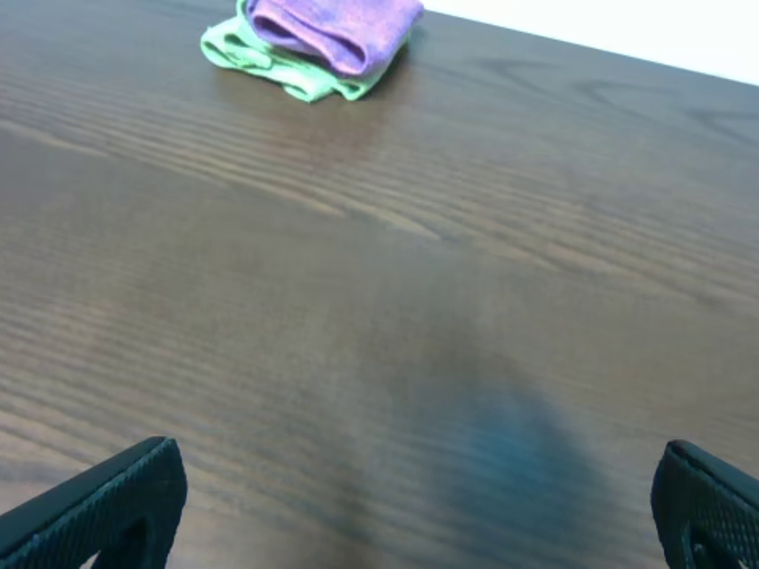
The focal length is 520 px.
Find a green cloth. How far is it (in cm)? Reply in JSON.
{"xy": [233, 48], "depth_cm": 39.4}
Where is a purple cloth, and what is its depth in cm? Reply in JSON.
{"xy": [350, 32], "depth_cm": 37.2}
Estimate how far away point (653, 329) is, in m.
0.291
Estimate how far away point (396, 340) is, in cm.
26.2
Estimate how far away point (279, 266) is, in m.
0.284
